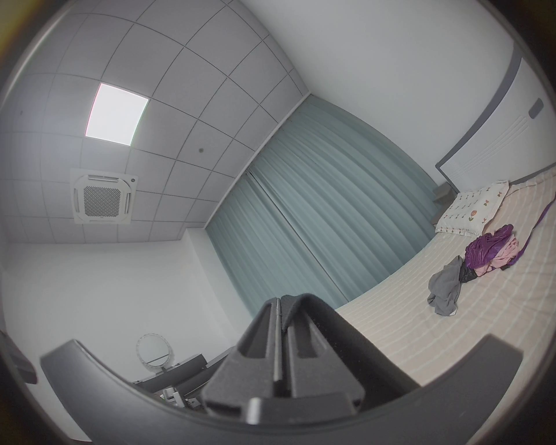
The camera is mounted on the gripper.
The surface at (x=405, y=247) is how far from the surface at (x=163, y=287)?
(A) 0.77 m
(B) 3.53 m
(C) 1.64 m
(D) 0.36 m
B
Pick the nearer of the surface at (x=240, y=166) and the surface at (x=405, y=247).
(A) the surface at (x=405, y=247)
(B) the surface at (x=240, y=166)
A
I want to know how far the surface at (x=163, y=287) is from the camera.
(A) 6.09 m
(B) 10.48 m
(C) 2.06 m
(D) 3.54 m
C
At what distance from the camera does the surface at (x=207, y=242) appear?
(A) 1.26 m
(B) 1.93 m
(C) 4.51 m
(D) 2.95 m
D
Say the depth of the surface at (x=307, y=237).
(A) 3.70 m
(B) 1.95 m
B
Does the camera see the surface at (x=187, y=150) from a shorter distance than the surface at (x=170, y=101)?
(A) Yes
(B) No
B
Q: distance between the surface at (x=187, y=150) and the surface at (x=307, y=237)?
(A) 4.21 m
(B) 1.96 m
B
